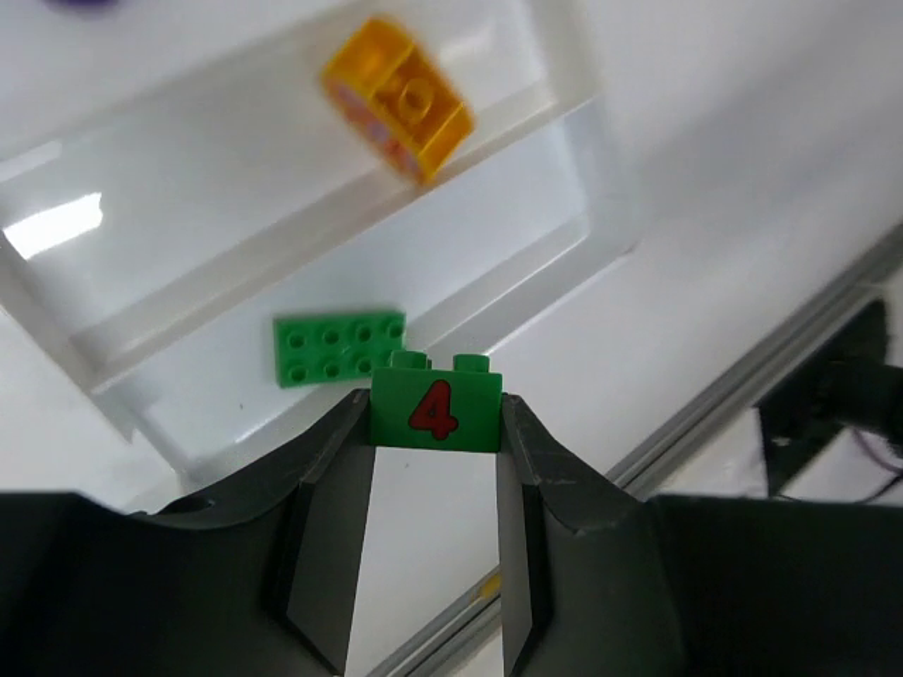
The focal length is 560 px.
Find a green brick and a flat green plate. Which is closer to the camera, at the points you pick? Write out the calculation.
Green brick: at (435, 406), depth ~ 12.9 cm
Flat green plate: at (340, 349), depth ~ 26.8 cm
Compare the depths: 12.9 < 26.8
Closer to the camera: green brick
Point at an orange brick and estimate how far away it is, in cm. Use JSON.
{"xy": [398, 96], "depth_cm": 22.3}
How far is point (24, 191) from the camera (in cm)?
20.3
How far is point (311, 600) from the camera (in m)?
0.08
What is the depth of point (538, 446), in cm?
10.2
